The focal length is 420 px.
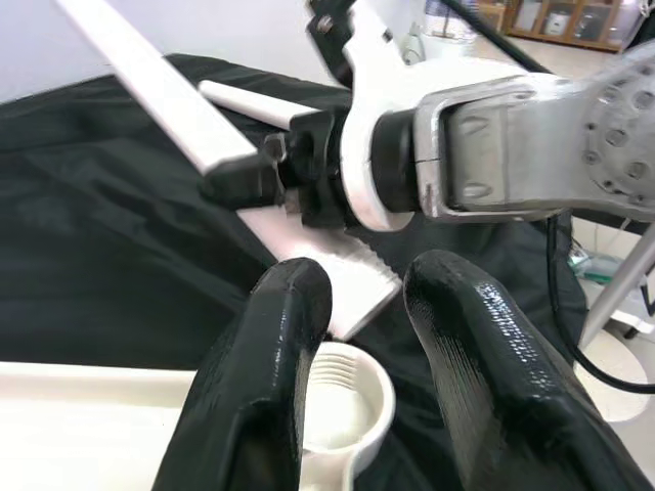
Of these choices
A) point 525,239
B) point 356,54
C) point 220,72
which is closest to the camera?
point 356,54

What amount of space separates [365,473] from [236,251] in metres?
0.162

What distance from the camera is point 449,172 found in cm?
15.6

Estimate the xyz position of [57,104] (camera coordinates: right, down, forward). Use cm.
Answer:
(-29.4, -15.8, 42.6)

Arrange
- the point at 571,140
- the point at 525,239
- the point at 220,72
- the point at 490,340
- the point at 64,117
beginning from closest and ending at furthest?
the point at 490,340 → the point at 571,140 → the point at 525,239 → the point at 64,117 → the point at 220,72

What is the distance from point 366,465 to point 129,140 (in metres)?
0.363

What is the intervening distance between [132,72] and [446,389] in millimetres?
286

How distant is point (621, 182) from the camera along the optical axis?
0.429 feet

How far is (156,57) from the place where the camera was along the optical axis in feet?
0.903

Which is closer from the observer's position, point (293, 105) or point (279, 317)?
point (279, 317)

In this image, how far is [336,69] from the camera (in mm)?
190

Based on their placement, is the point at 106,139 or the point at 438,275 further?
the point at 106,139

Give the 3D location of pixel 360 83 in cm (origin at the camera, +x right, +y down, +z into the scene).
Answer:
(1.3, -7.2, 17.2)

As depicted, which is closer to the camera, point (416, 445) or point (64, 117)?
point (416, 445)

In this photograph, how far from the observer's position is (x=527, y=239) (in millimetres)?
321

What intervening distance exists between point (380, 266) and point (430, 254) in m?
0.108

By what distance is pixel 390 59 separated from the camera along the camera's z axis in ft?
0.585

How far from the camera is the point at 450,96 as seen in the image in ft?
0.487

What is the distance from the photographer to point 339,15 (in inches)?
7.17

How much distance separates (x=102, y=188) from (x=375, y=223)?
0.255 meters

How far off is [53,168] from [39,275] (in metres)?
0.139

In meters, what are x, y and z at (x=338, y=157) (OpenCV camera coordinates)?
(0.003, -0.039, 0.169)

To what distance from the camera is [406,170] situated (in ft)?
0.521
